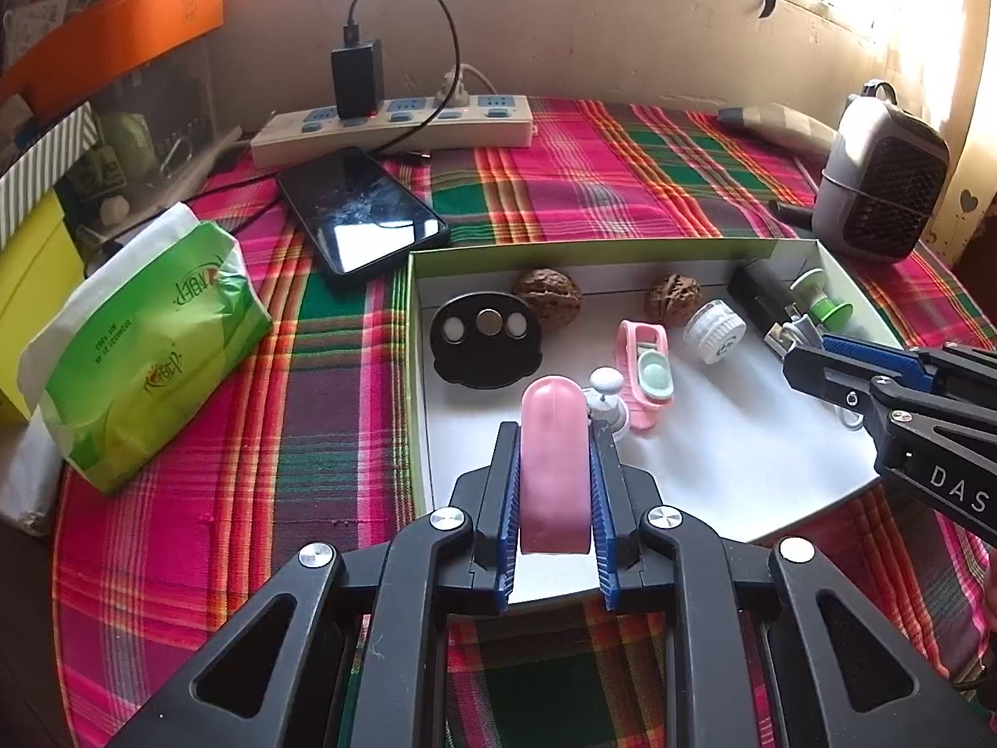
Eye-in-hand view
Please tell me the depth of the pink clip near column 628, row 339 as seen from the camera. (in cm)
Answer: Roughly 17.9 cm.
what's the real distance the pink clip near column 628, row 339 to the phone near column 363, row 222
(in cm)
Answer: Roughly 17.2 cm.
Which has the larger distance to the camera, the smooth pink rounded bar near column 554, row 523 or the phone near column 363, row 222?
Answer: The phone.
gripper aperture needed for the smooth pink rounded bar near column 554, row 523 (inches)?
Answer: Roughly 0.7 in.
